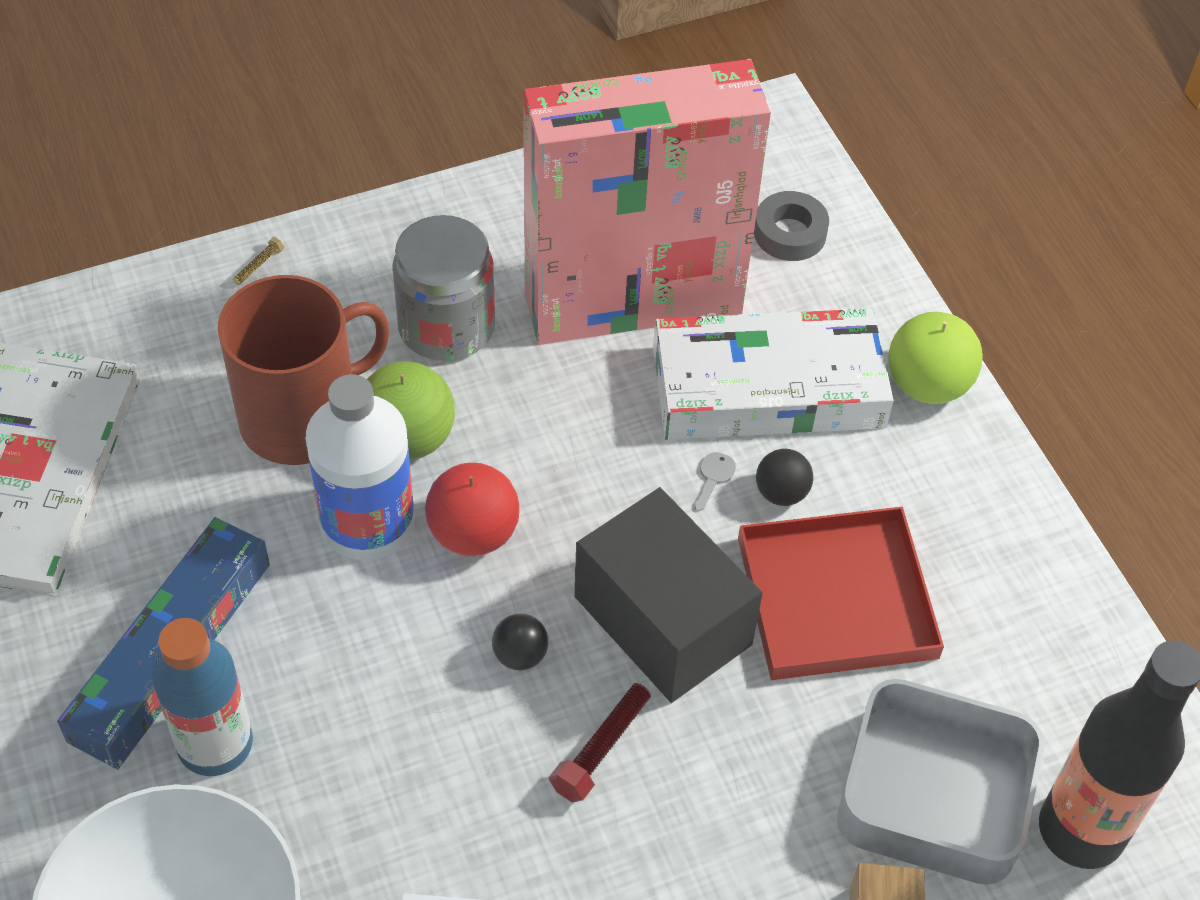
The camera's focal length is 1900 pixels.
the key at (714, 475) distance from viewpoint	1.4 m.
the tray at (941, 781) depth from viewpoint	1.3 m.
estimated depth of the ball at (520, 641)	1.3 m.
